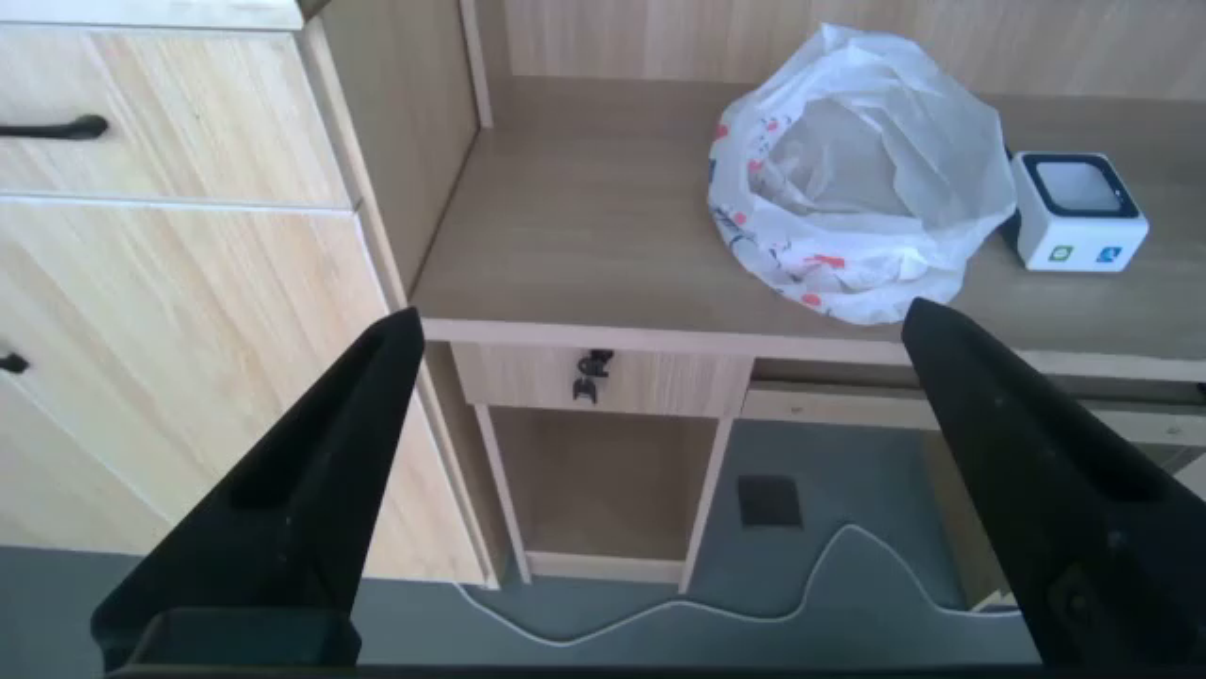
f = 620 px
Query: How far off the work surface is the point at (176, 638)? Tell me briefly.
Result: Its height is 34.4 centimeters.
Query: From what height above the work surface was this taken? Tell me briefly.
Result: The camera is at 41.3 centimeters.
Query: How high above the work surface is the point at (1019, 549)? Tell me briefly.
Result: It's 32.4 centimeters up.
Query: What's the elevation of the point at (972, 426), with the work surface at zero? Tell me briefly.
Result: Its height is 32.4 centimeters.
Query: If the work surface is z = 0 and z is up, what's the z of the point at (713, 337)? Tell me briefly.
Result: It's 0.0 centimeters up.
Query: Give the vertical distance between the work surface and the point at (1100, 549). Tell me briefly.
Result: It's 34.0 centimeters up.
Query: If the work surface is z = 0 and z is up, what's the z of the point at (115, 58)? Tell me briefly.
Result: Its height is 21.8 centimeters.
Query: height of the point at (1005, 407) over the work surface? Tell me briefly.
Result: It's 33.3 centimeters up.
